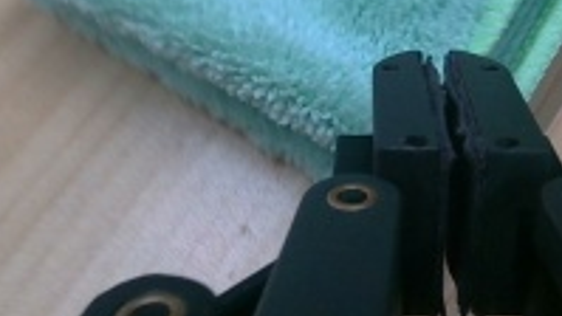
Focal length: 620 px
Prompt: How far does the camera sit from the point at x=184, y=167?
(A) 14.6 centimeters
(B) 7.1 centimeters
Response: A

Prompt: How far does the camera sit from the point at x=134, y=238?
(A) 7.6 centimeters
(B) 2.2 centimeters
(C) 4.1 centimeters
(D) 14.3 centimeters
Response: D

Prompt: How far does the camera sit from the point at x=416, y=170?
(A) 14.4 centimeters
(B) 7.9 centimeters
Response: B

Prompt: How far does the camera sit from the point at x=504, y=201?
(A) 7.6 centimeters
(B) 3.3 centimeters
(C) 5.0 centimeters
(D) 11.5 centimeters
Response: A

